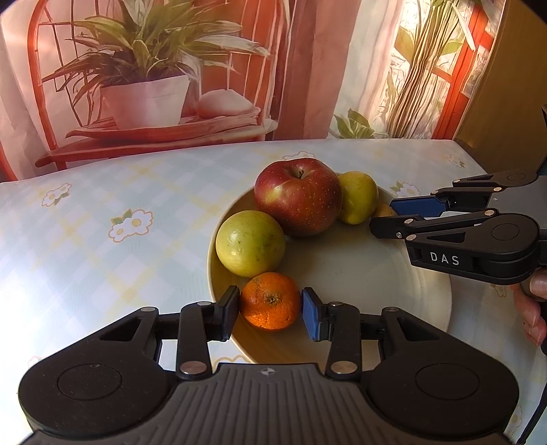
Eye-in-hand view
- Please say whether the red apple is narrow enough for gripper fingers that open to 3 in. Format: JSON
- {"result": true}
- In the image, is the red apple up or down from the cream plate at pixel 354,268? Format: JSON
- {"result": "up"}
- In the displayed image, does the red apple lie down or up relative to the mandarin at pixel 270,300? Format: JSON
- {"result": "up"}
- Pretend the robot grabs the cream plate at pixel 354,268 and brings it to the mandarin. Does the gripper carry it left or right in the frame? Format: JSON
- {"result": "left"}
